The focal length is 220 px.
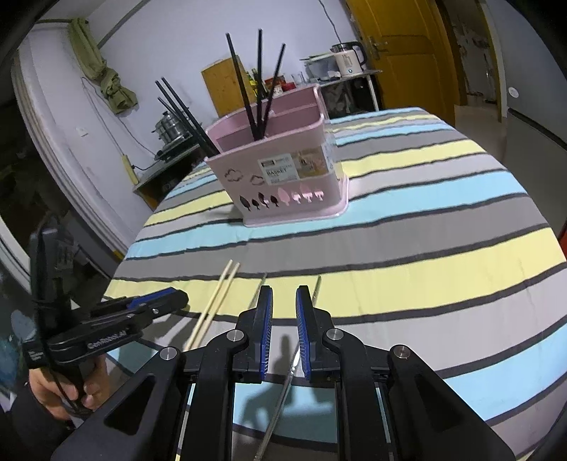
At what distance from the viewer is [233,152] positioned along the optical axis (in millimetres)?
219

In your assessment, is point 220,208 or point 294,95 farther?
point 220,208

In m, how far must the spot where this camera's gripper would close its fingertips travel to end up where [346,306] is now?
0.069

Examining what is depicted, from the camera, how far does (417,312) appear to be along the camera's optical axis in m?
0.138

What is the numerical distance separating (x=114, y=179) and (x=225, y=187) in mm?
1344

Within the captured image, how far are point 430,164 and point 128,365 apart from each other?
1.608 feet

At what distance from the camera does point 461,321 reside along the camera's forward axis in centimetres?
11.4

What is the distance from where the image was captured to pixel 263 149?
8.23 inches

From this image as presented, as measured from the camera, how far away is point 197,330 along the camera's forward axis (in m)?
0.207

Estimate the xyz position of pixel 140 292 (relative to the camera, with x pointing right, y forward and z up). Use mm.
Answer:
(-236, 299, -91)

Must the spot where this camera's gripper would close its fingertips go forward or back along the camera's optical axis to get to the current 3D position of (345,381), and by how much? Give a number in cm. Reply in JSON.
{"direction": "back", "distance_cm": 7.5}

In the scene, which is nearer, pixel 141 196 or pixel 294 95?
pixel 294 95

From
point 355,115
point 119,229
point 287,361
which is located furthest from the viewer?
point 119,229

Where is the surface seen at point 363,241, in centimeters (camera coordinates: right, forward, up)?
(8.0, 20.7, -0.4)

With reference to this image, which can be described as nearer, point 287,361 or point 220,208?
point 287,361

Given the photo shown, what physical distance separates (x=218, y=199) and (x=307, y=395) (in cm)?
35.7

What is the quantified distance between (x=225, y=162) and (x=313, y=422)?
26.2cm

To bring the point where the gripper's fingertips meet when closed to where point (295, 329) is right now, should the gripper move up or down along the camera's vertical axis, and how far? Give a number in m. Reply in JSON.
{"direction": "down", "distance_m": 0.040}

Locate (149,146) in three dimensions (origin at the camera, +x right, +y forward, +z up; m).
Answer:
(-1.116, 1.469, 0.772)

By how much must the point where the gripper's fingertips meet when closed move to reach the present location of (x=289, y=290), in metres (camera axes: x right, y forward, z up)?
(0.006, 0.074, -0.013)

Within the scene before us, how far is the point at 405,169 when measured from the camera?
9.93 inches

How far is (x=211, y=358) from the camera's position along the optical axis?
6.4cm

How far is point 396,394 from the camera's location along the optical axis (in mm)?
49

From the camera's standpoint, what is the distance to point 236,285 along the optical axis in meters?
0.232

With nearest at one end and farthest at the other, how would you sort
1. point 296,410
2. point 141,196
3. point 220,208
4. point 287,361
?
1. point 296,410
2. point 287,361
3. point 220,208
4. point 141,196

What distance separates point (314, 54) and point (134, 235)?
1.857 m

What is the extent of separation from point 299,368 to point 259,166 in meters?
0.199
